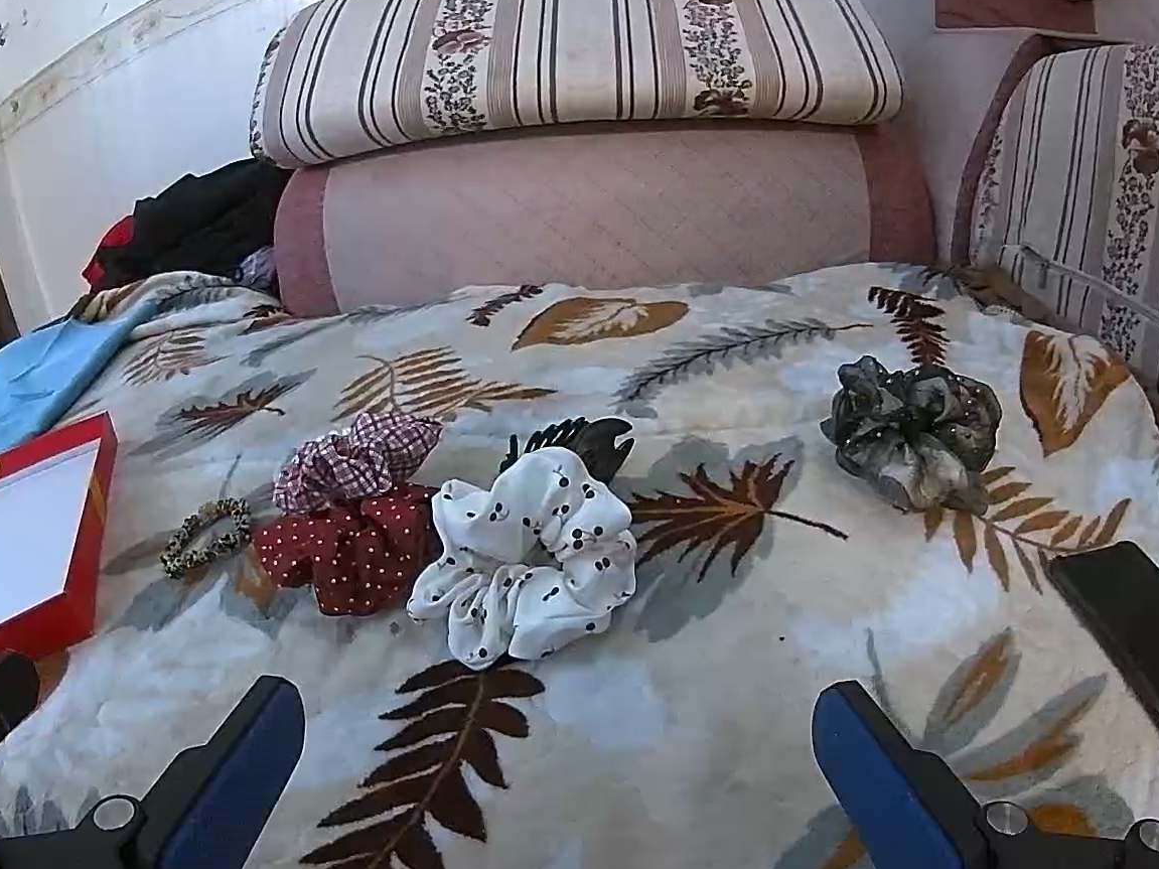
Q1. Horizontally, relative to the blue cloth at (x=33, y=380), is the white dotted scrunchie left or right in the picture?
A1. Right.

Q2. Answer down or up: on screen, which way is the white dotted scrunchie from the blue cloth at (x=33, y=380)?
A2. Down.

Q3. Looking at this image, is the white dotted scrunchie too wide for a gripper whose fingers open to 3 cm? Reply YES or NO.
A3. YES.

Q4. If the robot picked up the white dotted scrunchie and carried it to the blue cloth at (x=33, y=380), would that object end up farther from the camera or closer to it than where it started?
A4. Farther.

